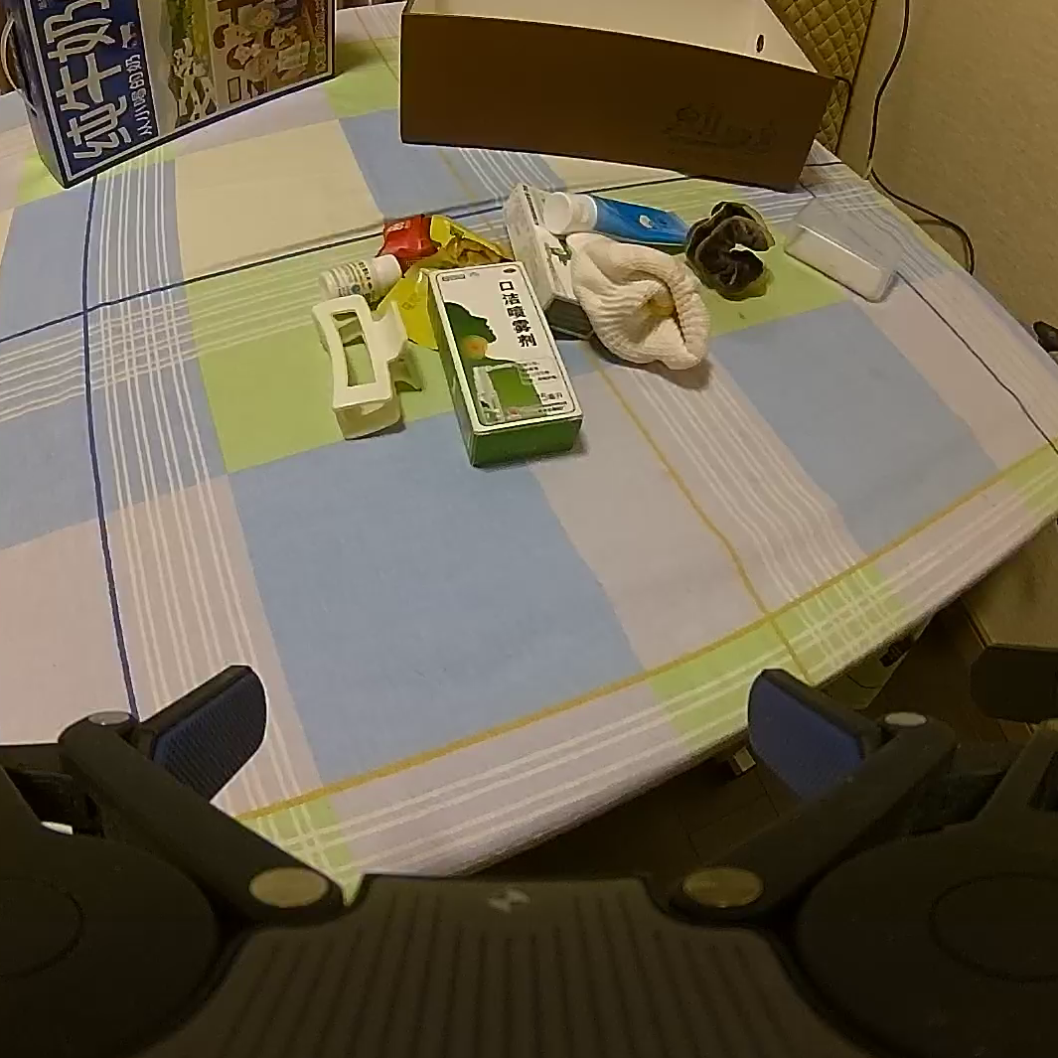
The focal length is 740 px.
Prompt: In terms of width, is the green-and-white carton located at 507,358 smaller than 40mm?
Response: no

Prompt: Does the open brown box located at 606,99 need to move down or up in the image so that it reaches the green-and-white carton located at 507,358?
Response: down

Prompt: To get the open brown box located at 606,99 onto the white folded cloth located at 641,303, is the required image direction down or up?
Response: down

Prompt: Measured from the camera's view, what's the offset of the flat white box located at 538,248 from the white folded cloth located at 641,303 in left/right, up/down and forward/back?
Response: left: 55mm, up: 45mm and forward: 42mm

